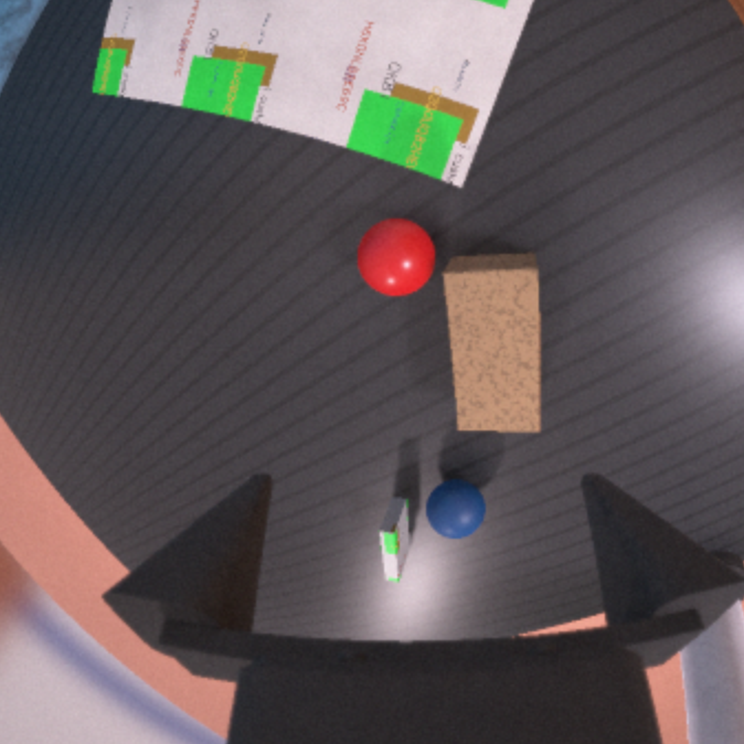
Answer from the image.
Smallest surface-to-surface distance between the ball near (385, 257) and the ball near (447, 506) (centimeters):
13.7
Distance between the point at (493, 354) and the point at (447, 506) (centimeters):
11.7
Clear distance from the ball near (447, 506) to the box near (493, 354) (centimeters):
5.7
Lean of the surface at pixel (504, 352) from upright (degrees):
90
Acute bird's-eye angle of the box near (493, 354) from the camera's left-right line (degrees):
81
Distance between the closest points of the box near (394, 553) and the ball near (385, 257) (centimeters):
17.0
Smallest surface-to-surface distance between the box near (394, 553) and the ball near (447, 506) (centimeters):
2.3
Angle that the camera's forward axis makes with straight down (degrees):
32
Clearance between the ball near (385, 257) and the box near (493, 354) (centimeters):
0.7
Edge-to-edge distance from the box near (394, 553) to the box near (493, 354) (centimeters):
10.3
